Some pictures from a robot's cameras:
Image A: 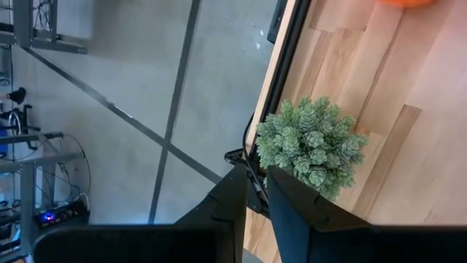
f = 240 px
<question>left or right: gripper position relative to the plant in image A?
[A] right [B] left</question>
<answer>B</answer>
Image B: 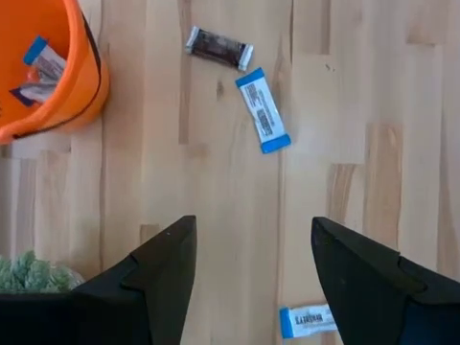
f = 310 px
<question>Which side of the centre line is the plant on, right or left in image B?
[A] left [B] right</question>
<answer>A</answer>
